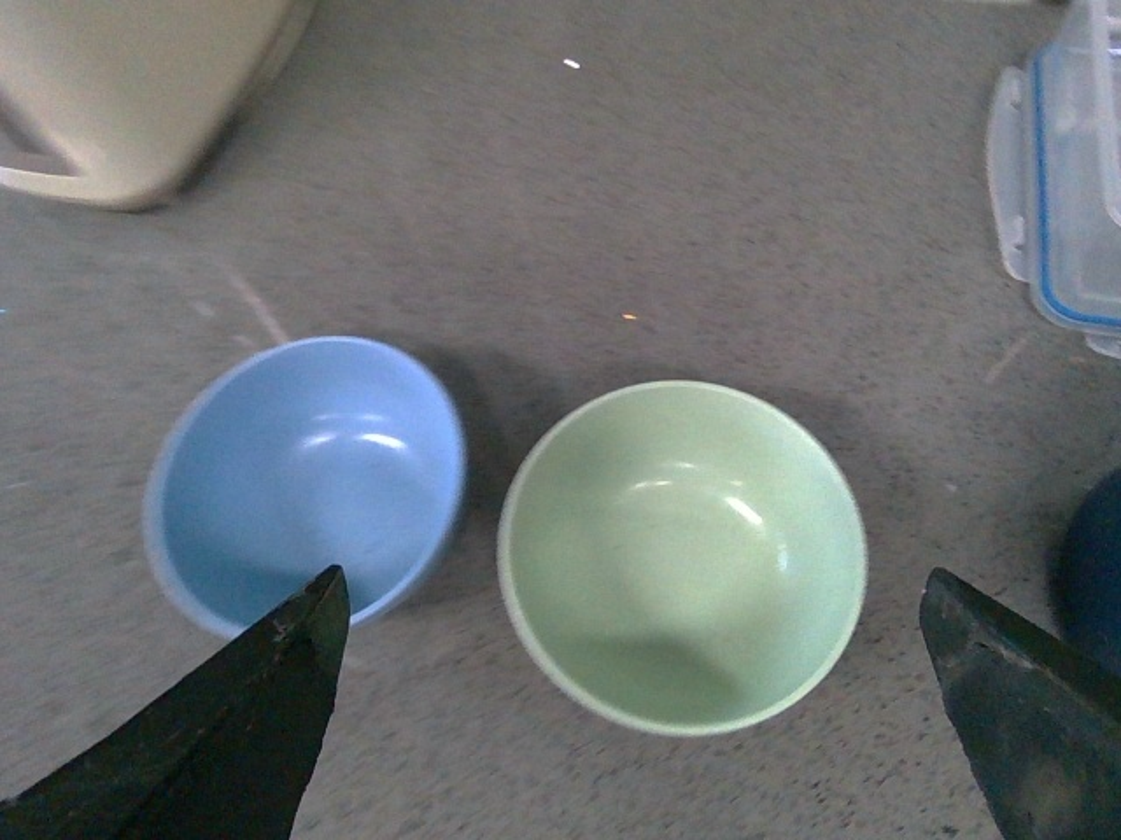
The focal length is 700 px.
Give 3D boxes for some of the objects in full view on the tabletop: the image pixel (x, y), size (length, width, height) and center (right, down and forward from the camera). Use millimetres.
- light green bowl: [676, 557], [131, 130, 57], [47, 57, 285] mm

